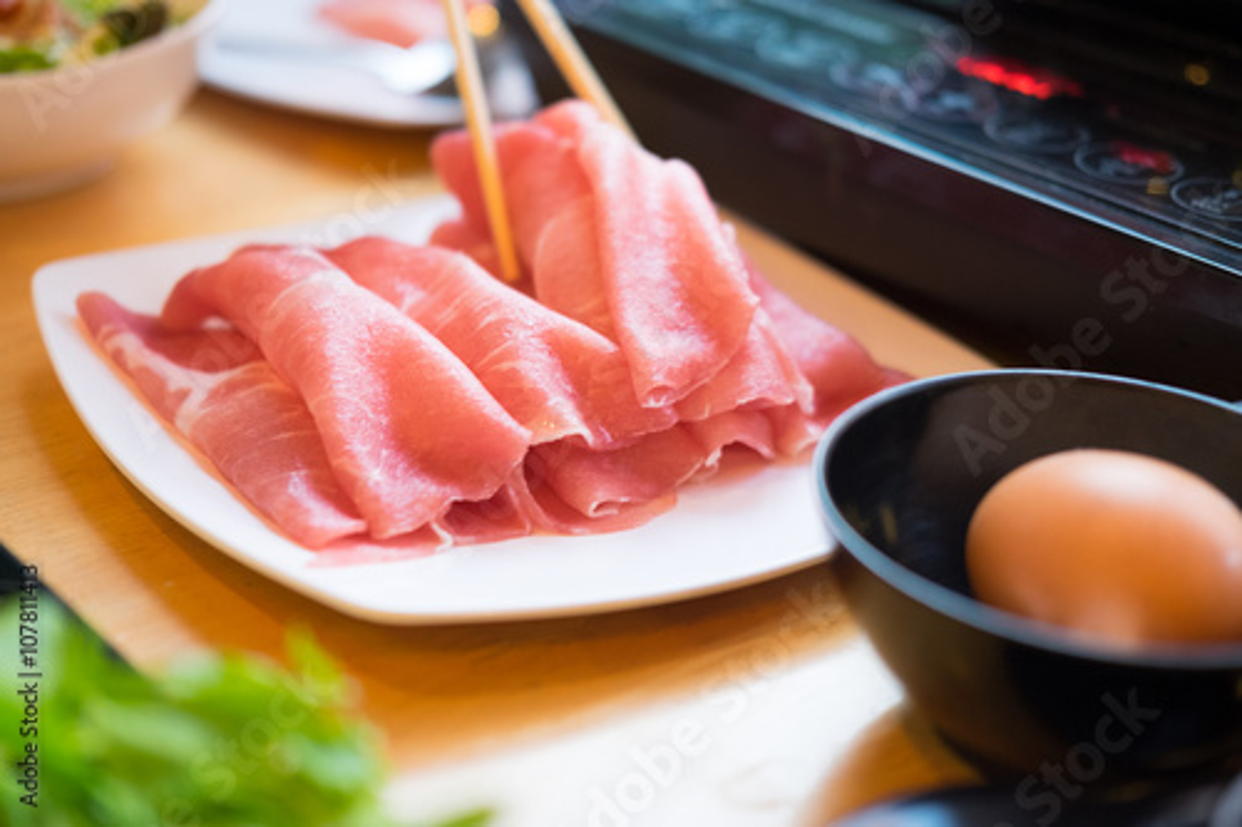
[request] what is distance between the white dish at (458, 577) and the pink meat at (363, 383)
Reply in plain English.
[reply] It's about 0.064 metres.
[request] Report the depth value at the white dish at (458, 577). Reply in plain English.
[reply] Estimated at 0.511 metres.
